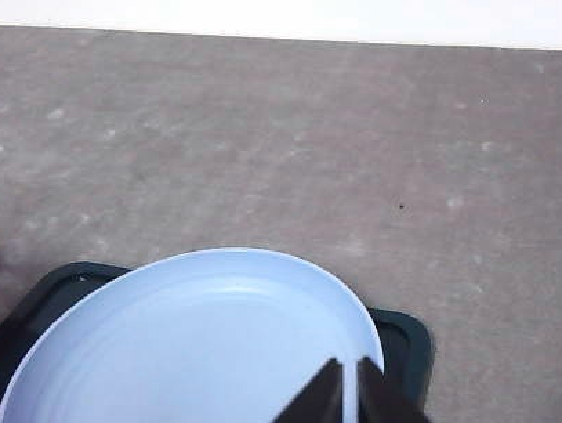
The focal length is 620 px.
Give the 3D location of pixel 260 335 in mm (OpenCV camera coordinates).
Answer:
(-12, 75, 381)

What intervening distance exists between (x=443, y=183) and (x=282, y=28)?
0.35 meters

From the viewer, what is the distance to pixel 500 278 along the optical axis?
401 millimetres

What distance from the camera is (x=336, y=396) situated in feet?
0.34

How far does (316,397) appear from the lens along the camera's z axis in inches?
4.06

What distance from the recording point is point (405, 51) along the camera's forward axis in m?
0.69

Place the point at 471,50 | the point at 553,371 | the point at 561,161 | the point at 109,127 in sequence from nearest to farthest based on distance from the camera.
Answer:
1. the point at 553,371
2. the point at 561,161
3. the point at 109,127
4. the point at 471,50

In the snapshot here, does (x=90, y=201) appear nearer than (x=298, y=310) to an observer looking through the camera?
No

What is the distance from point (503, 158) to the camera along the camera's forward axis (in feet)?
1.66

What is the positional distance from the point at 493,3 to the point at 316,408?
0.64 metres

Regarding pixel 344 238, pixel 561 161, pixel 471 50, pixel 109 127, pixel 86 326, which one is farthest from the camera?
pixel 471 50

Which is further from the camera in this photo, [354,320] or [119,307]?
[119,307]

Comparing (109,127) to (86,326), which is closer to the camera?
(86,326)

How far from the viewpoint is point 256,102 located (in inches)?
24.95

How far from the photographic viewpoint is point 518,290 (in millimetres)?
391

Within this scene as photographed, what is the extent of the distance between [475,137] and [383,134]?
82 millimetres

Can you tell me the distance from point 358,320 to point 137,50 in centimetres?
53.0

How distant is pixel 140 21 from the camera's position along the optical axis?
2.662 feet

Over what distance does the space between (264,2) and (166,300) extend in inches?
17.68

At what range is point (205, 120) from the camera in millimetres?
618

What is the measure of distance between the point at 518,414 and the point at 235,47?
548 mm

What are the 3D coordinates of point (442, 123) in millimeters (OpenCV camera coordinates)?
(147, -80, 560)

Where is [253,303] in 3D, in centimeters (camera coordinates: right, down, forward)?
(-1.7, 5.9, 40.0)
